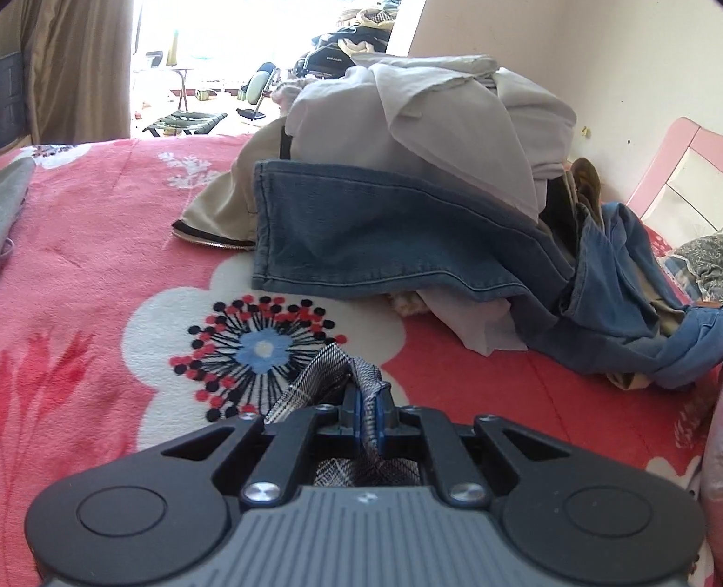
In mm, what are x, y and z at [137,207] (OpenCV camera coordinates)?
(-274, -109, 356)

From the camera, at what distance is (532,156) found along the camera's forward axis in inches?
10.37

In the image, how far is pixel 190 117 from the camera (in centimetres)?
129.0

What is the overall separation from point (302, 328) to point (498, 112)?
9.87 inches

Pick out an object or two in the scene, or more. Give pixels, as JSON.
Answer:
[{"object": "grey garment", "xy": [5, 211]}, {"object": "plaid garment", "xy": [326, 369]}, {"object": "pink headboard", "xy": [679, 174]}]

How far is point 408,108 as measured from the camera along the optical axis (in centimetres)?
25.3

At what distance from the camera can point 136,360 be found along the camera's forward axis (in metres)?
0.221

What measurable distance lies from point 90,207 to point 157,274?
0.606 ft

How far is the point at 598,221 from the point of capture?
0.349 metres

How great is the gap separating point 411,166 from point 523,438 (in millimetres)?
239

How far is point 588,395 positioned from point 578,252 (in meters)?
0.154

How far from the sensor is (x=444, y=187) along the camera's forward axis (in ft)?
0.902

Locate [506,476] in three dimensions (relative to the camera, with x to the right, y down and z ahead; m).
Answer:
(0.033, 0.041, 0.066)

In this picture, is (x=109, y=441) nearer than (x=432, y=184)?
Yes

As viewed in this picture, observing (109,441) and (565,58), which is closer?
(109,441)

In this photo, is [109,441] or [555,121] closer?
[109,441]

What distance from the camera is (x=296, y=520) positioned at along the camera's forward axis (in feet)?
0.172

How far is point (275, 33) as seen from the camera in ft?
6.673
